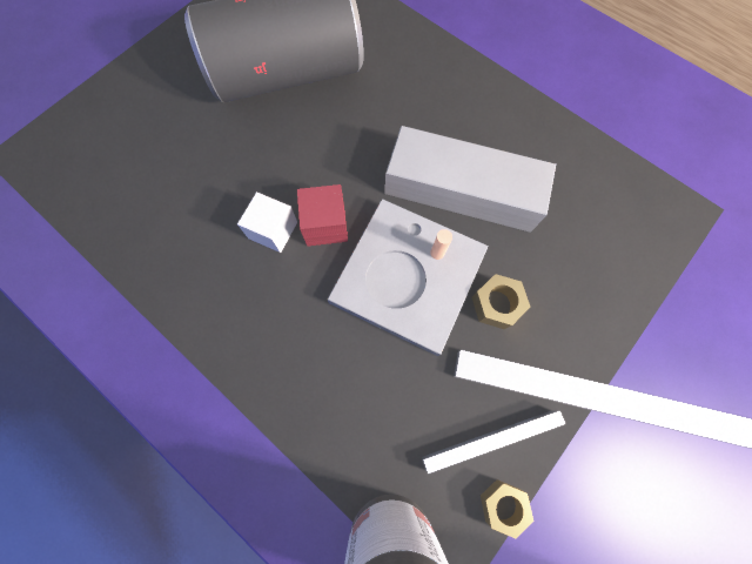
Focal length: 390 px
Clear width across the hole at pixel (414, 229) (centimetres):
1.0 cm
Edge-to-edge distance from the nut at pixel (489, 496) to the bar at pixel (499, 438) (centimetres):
1.9 cm
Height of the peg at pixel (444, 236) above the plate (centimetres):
3.0 cm
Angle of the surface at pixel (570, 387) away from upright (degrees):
90 degrees
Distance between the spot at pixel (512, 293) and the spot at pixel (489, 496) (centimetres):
13.0 cm
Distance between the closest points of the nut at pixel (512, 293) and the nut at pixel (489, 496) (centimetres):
9.8 cm
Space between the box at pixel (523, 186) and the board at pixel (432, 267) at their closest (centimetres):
1.0 cm
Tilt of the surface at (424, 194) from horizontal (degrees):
90 degrees
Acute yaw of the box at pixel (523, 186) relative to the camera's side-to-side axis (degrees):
16 degrees
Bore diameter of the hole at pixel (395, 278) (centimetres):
4.3 cm
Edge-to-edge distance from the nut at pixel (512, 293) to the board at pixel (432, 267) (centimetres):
0.5 cm
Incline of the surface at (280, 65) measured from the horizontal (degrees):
76 degrees
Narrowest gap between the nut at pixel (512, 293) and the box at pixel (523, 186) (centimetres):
4.7 cm
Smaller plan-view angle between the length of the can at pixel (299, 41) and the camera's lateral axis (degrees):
16 degrees
